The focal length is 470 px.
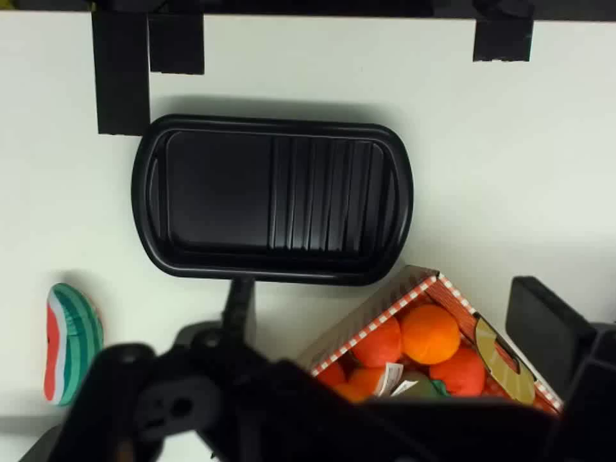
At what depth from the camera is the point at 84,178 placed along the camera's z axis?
1.468ft

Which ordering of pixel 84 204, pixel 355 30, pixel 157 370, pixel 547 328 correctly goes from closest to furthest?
pixel 157 370, pixel 547 328, pixel 355 30, pixel 84 204

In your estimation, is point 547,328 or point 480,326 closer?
point 547,328

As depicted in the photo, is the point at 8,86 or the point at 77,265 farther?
the point at 77,265

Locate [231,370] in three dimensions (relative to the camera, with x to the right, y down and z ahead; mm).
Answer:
(-16, 30, 100)

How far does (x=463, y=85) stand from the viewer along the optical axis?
43.1 cm

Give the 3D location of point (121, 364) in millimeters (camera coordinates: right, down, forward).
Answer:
(-41, 29, 102)

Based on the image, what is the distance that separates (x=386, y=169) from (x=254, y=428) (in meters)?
0.370

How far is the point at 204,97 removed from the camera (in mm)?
429

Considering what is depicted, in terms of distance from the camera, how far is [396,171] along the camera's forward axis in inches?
17.00

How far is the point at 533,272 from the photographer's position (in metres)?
0.484

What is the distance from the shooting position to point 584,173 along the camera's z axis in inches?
17.98

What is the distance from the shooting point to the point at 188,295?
1.586ft

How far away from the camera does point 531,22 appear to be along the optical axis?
1.370 feet

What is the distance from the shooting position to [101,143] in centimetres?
43.8

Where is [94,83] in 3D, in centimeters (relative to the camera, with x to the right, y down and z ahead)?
(-19.6, -13.5, 42.3)

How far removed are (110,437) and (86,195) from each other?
1.371 ft

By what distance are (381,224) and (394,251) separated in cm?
2.9

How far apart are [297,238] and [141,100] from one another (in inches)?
7.66

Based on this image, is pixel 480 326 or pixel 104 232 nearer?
pixel 480 326

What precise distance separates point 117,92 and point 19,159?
0.390 ft

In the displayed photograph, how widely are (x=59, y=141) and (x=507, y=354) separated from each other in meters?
0.441

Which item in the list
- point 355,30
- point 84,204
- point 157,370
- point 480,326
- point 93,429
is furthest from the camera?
point 84,204
